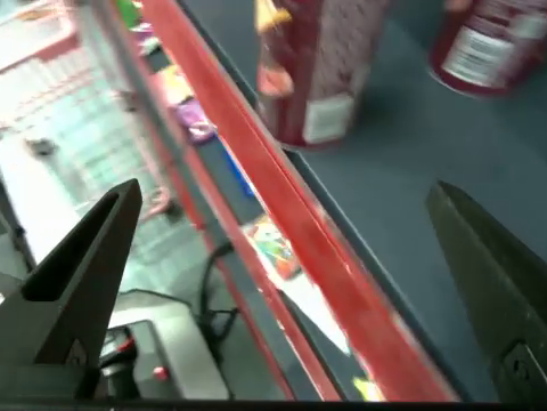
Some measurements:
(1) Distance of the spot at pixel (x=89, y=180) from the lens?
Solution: 128.5 cm
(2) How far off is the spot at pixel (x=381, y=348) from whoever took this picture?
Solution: 19.7 cm
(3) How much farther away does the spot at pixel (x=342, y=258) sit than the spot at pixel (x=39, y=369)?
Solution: 15.0 cm
